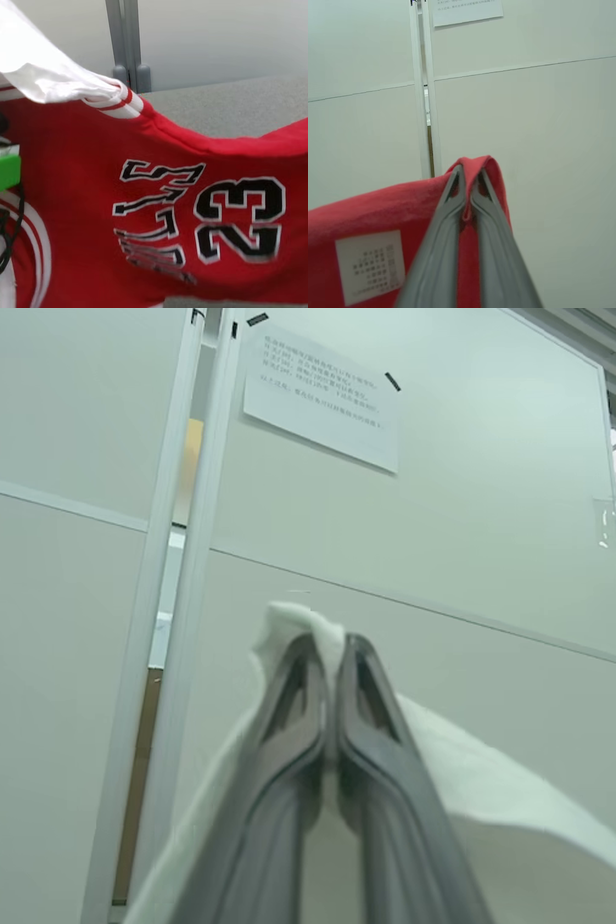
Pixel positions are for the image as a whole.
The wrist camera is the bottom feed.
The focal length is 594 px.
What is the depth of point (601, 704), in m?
1.234
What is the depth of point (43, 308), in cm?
82.5
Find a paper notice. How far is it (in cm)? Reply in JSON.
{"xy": [322, 397], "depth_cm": 103.1}
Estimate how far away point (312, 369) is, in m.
1.036
